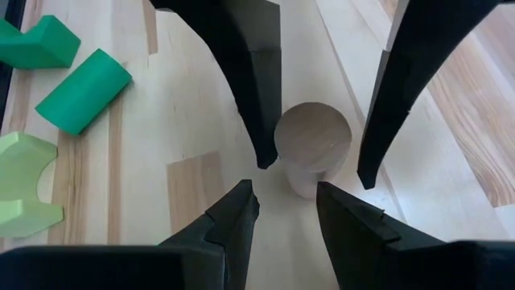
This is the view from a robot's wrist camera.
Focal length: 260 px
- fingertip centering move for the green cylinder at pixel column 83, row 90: left: 135 mm; up: 29 mm
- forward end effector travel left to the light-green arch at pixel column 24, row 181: 60 mm
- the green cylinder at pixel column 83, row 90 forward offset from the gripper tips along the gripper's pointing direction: 87 mm
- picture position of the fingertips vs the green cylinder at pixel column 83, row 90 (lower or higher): lower
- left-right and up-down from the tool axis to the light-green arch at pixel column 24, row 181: left: 172 mm; down: 28 mm
